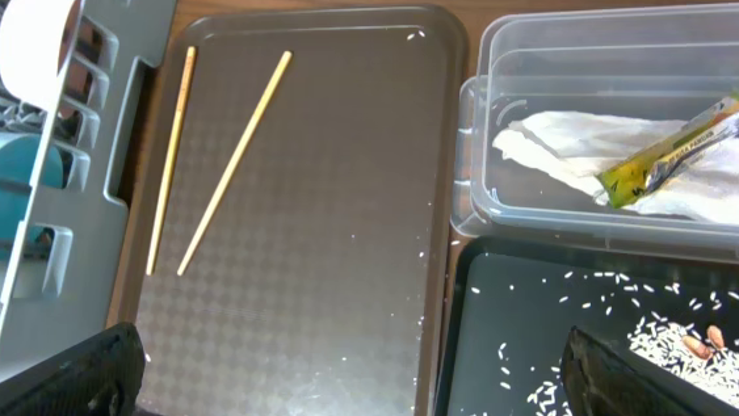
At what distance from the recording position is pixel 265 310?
376mm

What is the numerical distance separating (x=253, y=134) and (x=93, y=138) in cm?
14.6

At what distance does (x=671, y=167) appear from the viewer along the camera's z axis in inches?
11.59

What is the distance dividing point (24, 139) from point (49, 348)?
0.180 m

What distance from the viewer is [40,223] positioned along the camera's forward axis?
0.334 metres

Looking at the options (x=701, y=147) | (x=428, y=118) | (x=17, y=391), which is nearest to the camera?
(x=17, y=391)

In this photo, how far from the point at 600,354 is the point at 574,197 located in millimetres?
284

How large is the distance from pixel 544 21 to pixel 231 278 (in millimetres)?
322

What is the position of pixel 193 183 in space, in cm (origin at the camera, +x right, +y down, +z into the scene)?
(-17.5, -2.5, 41.3)

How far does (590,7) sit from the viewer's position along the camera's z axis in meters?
0.375

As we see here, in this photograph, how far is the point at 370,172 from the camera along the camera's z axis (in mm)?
381

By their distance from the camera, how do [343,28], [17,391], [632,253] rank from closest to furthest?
[17,391]
[632,253]
[343,28]

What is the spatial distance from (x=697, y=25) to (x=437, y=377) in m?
0.293

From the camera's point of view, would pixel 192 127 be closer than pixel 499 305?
No

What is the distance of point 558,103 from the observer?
0.350 m

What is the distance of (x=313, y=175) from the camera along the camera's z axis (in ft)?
1.284

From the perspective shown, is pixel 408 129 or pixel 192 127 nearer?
pixel 408 129

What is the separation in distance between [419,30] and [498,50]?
0.414 feet

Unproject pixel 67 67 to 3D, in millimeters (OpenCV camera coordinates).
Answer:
(-256, -119, 345)

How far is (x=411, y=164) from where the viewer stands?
14.79 inches

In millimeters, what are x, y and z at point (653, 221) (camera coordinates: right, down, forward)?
(172, 8, 266)

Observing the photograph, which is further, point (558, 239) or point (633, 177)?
point (558, 239)

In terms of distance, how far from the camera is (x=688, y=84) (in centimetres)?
32.7
